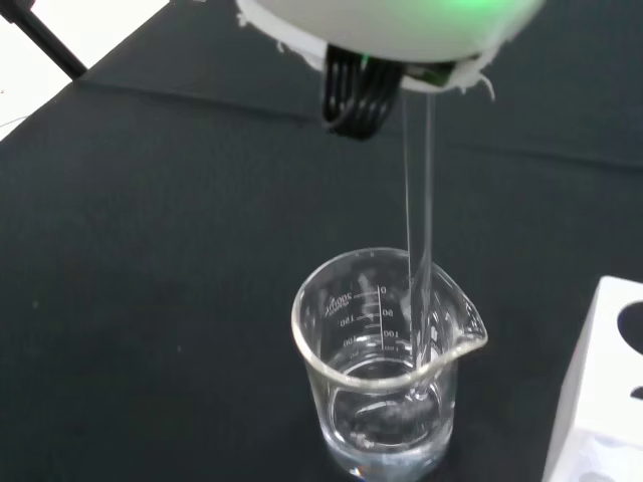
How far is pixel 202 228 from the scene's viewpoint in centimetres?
42.2

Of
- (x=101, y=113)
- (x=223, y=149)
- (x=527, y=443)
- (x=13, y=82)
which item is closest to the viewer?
(x=527, y=443)

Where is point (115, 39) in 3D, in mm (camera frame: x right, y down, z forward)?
(-221, -214, 653)

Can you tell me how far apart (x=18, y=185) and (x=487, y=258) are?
354 mm

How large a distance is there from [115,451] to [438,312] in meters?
0.181

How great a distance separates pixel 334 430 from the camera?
265 millimetres

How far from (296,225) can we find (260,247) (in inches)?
1.17

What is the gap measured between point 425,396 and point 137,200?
294mm

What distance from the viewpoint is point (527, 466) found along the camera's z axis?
287mm

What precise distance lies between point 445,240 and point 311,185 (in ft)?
0.353

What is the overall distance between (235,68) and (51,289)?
0.885 ft

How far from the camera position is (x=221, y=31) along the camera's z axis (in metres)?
0.617

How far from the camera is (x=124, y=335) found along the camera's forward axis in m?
0.365

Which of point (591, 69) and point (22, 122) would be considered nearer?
point (591, 69)

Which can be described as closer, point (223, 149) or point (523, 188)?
point (523, 188)

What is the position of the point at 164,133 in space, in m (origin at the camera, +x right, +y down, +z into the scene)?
(-0.131, -0.090, 0.506)

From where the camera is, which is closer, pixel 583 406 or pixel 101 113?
pixel 583 406

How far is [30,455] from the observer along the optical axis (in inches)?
12.53

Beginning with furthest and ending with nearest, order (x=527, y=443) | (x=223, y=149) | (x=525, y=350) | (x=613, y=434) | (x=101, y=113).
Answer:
(x=101, y=113), (x=223, y=149), (x=525, y=350), (x=527, y=443), (x=613, y=434)

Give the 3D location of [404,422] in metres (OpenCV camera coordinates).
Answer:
(0.031, 0.071, 0.240)

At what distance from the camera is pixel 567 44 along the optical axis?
0.531 meters

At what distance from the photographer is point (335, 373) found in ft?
0.724

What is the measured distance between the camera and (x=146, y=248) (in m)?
0.414
